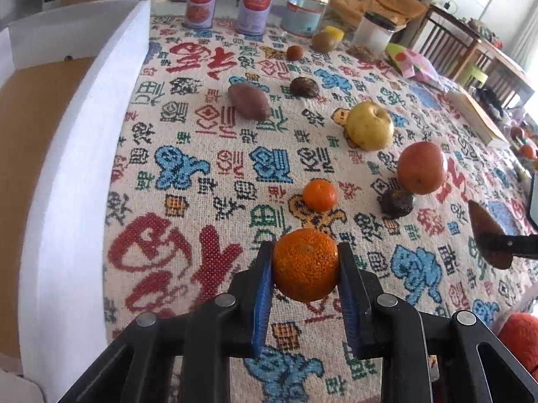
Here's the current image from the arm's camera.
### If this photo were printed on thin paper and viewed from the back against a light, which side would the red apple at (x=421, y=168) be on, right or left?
Left.

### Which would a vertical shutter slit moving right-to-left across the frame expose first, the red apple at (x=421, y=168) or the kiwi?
The red apple.

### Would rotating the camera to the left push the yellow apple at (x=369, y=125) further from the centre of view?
Yes.

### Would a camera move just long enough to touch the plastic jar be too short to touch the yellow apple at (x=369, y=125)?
No.

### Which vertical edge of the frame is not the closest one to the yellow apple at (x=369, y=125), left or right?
Left.

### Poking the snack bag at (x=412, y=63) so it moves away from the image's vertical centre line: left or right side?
Left.

